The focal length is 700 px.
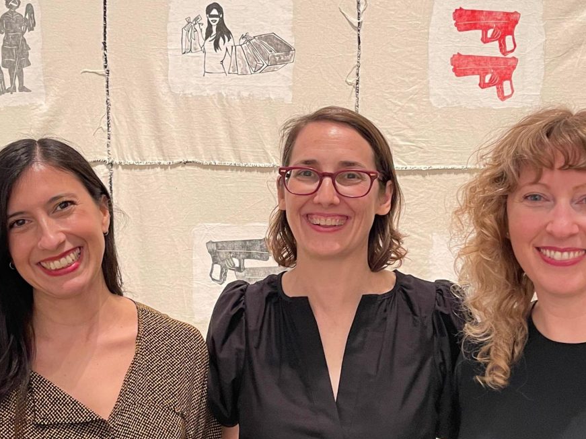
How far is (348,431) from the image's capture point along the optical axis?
1.46m

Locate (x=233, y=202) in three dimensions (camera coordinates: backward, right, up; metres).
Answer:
(-2.55, -0.22, 0.06)

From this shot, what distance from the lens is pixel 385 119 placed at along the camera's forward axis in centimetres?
254

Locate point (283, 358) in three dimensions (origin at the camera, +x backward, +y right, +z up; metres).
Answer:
(-1.56, -0.02, -0.31)

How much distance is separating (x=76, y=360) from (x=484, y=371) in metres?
0.84

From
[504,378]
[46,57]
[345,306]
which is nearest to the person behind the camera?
[504,378]

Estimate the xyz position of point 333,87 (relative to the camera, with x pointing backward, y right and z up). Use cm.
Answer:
(-252, 14, 47)

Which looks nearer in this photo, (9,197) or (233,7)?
(9,197)

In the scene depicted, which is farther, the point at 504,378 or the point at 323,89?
the point at 323,89

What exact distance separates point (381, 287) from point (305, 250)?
204 millimetres

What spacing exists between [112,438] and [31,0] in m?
1.73

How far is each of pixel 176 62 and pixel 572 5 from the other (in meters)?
1.43

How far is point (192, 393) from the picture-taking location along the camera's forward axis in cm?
152

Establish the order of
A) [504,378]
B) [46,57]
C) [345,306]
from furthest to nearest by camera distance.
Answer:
[46,57] → [345,306] → [504,378]

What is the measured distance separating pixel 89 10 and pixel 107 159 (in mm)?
525

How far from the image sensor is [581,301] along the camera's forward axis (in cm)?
132

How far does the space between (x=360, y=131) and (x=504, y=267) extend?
44cm

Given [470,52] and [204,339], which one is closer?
[204,339]

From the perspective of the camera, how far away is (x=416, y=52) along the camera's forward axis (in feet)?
8.30

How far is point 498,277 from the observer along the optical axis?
144 centimetres

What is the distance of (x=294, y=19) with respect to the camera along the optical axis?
98.6 inches

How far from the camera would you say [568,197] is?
1.27m

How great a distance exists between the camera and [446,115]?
2.55m
